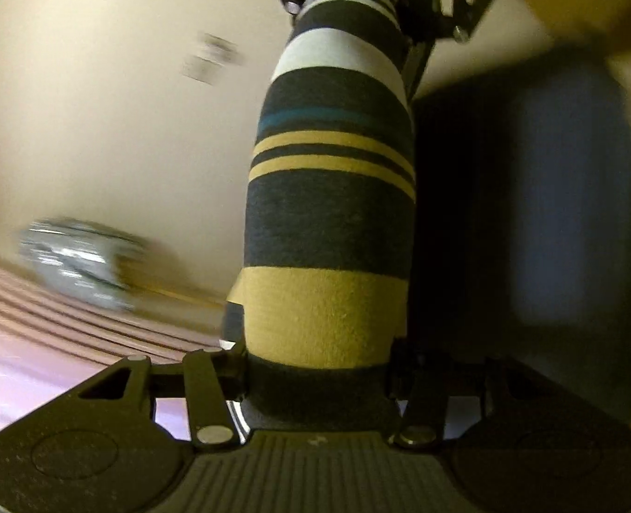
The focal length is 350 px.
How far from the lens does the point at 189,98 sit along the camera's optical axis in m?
1.06

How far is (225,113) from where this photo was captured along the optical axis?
112.9 cm

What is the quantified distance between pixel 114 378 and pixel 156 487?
0.05 meters

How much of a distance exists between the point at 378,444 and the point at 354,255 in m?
0.06

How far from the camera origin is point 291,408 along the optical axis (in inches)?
3.90

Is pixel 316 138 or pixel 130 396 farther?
pixel 316 138

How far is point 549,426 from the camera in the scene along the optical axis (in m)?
0.05

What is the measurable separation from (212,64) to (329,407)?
3.776ft

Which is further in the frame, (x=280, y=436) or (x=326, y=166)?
(x=326, y=166)

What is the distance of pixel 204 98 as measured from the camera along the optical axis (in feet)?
3.51

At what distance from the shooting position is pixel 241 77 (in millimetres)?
1020

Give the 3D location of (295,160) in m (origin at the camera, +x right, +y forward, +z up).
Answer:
(-0.006, 0.105, 0.030)

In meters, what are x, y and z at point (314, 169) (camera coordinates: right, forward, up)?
(0.000, 0.103, 0.026)

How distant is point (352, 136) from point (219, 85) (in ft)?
3.69

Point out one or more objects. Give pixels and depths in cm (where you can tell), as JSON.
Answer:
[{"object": "cream floor", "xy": [114, 108]}, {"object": "striped garment", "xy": [331, 214], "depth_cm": 10.2}, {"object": "dark folded garment", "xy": [537, 214]}]

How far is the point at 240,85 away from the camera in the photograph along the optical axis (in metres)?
1.05

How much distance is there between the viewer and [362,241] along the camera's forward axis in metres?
0.10

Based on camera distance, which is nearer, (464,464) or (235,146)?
(464,464)
